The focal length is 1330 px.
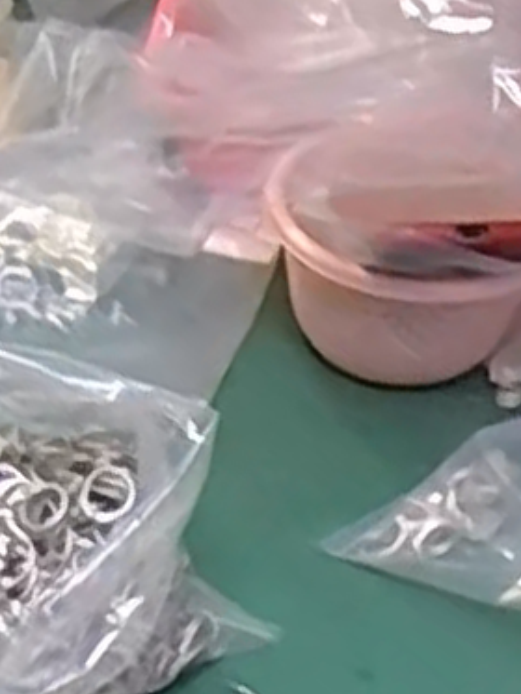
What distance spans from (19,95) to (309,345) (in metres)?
0.250

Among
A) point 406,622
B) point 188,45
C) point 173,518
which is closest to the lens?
point 173,518

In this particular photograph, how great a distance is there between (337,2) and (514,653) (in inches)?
15.23

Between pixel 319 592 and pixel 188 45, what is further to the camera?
pixel 188 45

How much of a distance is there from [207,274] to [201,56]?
11.6 cm

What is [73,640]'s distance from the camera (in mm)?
475

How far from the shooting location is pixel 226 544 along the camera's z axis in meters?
0.588

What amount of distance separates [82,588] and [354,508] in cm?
18.1

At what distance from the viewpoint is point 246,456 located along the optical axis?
0.638 m

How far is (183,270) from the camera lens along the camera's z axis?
72.7 centimetres

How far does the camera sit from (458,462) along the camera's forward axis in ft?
2.024

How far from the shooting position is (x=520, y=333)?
0.703 m

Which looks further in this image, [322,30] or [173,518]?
[322,30]

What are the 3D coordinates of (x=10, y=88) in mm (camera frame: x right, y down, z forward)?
(-152, -156, 808)

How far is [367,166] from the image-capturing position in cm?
69.2

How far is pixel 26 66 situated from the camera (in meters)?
0.827

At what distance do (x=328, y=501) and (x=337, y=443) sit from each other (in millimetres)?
41

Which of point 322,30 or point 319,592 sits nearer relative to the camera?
point 319,592

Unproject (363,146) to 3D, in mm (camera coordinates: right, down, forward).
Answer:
(53, -103, 697)

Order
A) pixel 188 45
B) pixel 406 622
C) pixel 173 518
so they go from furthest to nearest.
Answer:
pixel 188 45 → pixel 406 622 → pixel 173 518

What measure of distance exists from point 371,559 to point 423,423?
10.6 centimetres

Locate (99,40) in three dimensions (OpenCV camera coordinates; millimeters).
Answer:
(-100, -189, 828)

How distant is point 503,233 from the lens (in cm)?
58.6
